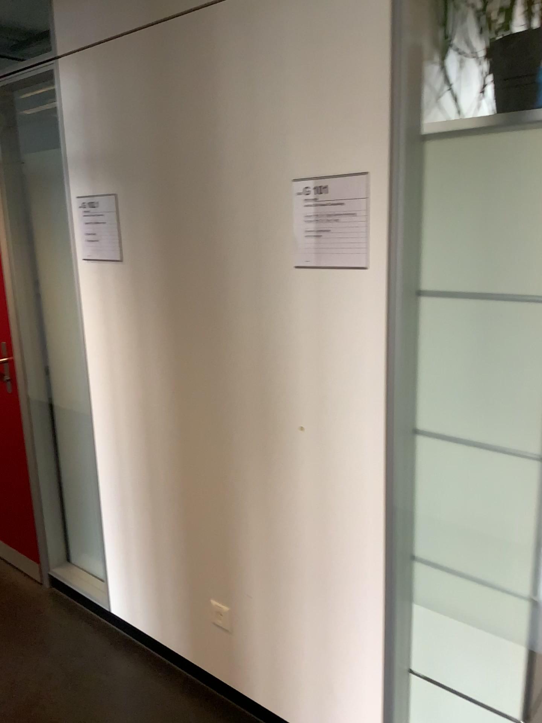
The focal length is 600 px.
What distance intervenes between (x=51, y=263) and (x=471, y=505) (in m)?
1.83

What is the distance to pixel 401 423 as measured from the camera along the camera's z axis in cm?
144

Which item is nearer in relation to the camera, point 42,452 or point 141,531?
point 141,531

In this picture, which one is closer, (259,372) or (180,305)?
(259,372)

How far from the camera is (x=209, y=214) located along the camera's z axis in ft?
5.56

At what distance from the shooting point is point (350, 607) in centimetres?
161

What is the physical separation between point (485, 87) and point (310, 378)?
0.91 m

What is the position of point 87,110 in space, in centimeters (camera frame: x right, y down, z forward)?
(-60, -80, 198)

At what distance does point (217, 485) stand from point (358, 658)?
0.63m

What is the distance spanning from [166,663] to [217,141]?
1.84 metres

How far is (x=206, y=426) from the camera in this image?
1.87 meters

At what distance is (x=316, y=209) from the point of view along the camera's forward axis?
4.78 feet

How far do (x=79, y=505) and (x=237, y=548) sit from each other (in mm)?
1107

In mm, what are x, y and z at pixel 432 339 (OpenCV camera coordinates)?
(382, -34, 1420)

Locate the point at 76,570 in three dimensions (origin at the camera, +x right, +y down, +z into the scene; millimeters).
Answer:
(-874, 979, 2721)

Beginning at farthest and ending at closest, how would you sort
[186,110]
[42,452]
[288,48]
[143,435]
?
[42,452]
[143,435]
[186,110]
[288,48]

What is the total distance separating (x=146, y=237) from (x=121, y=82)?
18.6 inches

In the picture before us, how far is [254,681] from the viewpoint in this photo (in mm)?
1941

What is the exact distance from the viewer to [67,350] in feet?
8.18

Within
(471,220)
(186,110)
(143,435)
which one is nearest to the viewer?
(471,220)

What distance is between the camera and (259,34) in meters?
1.47

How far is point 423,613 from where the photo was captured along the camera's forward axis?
5.24 feet
